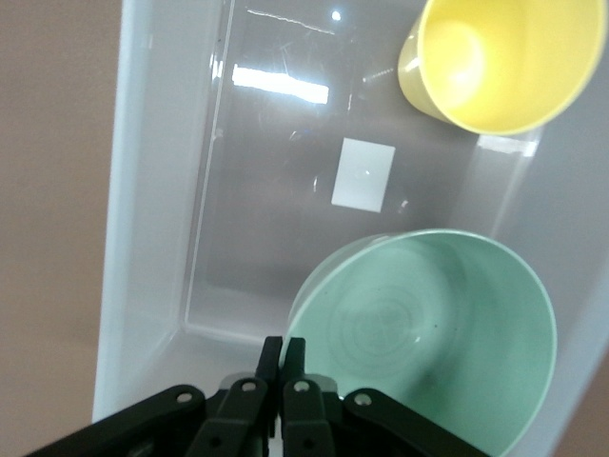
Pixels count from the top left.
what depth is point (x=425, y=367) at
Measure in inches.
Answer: 8.2 in.
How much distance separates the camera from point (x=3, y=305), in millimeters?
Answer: 285 mm.
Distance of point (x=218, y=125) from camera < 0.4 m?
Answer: Yep.
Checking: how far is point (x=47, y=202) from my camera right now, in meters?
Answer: 0.262 m.
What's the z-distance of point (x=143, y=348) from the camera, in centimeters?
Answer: 22.7 cm.
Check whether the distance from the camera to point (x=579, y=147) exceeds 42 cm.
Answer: Nope.
